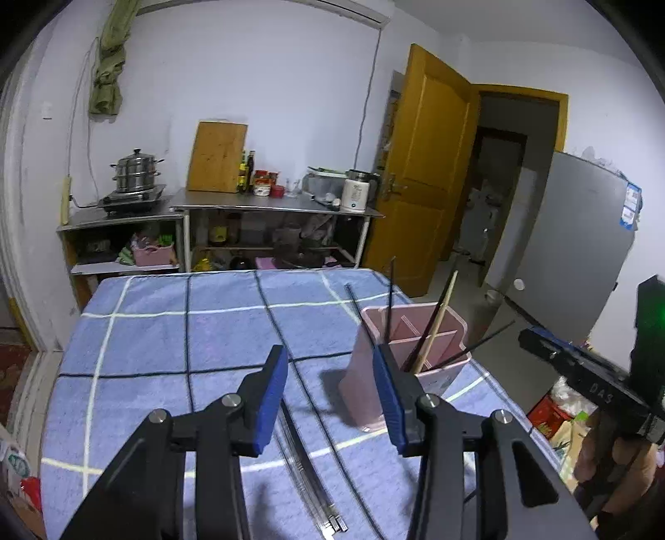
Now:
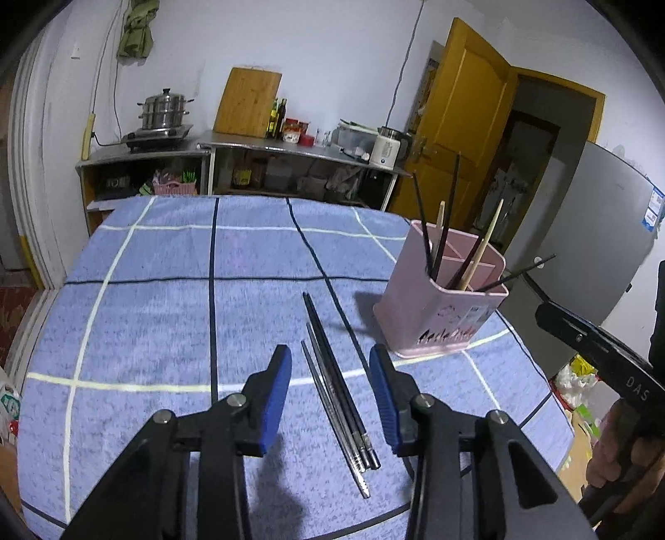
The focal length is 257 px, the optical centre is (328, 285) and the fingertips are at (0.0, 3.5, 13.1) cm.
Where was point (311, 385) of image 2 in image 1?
[283, 467]
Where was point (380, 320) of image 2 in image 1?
[346, 396]
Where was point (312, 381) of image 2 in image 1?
[283, 463]
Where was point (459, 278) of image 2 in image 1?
[414, 357]
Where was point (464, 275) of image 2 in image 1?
[420, 351]
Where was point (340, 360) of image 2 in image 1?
[308, 442]
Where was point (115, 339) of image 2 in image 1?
[114, 432]
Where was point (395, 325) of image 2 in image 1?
[359, 400]
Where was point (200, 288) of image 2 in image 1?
[178, 383]
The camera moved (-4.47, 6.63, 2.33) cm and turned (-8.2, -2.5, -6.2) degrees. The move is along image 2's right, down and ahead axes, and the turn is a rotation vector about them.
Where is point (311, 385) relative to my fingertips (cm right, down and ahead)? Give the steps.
Match in image 1: (283, 467)
Lens distortion: too large to triangulate
Depth by eye ≈ 24.4 cm
Right of the camera ≈ -1.7 cm
Down from the camera ≈ 10.0 cm
Offset = (right, down, depth) - fingertips = (-1.7, 10.0, 24.4) - (0.0, 3.5, 13.1) = (-1.7, 6.5, 11.3) cm
Would closing now pinch that exact spot? no
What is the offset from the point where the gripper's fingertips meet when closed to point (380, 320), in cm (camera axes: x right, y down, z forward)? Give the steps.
Match in image 1: (346, 396)
Lens distortion: too large to triangulate
Depth by eye ≈ 34.0 cm
Right of the camera ≈ 7.1 cm
Down from the camera ≈ 4.7 cm
Offset = (right, down, depth) - fingertips = (7.1, 4.7, 34.0) - (0.0, 3.5, 13.1) = (7.1, 1.2, 20.9) cm
Would closing now pinch that exact spot? no
